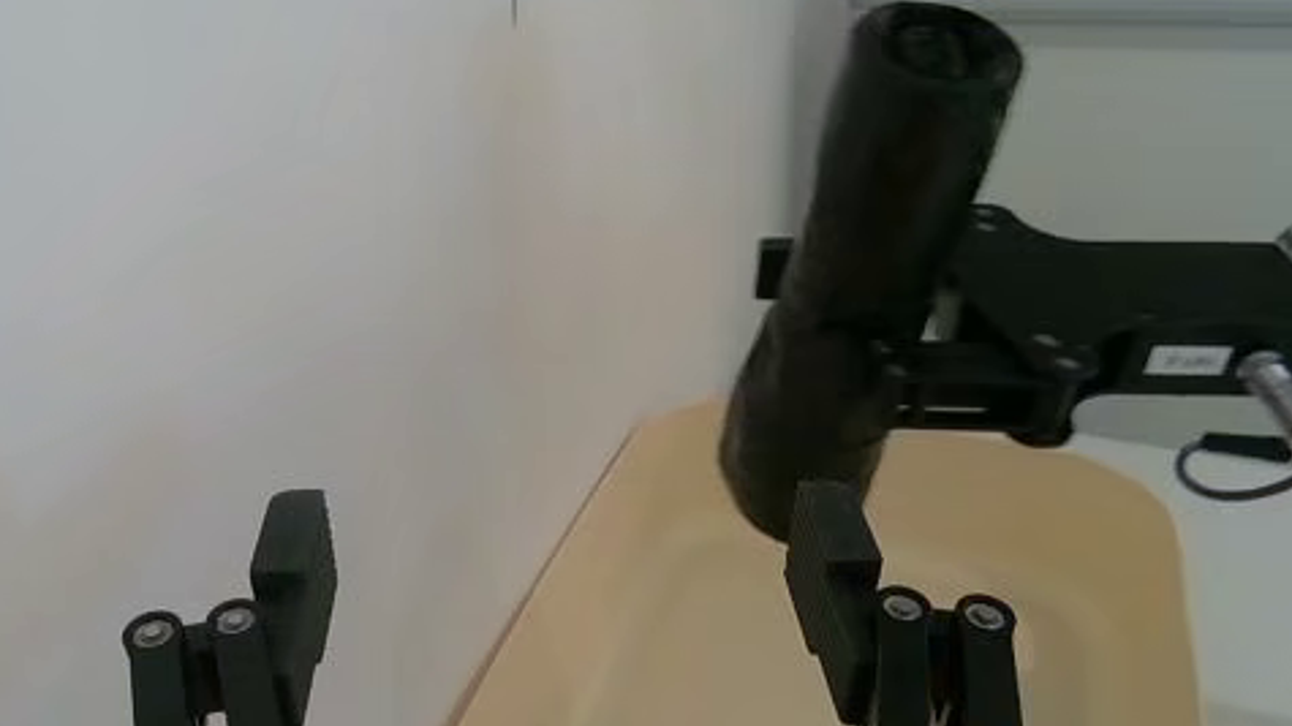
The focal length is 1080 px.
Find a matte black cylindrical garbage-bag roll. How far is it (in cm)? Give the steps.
Position in the image: (863, 297)
Edges: (794, 248), (933, 296)
Span in the image = √((933 - 794)² + (296 - 248)²) = 147 px
Physical span ≈ 3.5 cm
Distance = focal length × physical span / span in the image = 1080 × 3.5 / 147 = 25.7 cm
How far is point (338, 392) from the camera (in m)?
0.33
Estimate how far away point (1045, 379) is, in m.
0.26
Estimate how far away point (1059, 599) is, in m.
0.53
